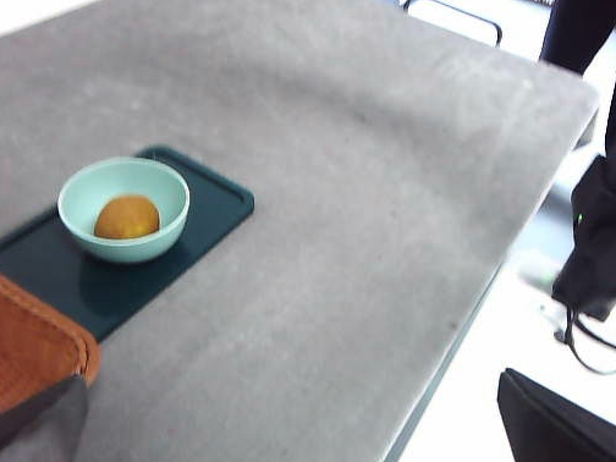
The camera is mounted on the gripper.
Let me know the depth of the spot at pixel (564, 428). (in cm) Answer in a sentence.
Its depth is about 9.5 centimeters.

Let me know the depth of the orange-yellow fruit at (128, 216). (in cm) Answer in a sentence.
Its depth is about 52.8 centimeters.

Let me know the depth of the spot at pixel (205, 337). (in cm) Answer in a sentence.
Its depth is about 49.8 centimeters.

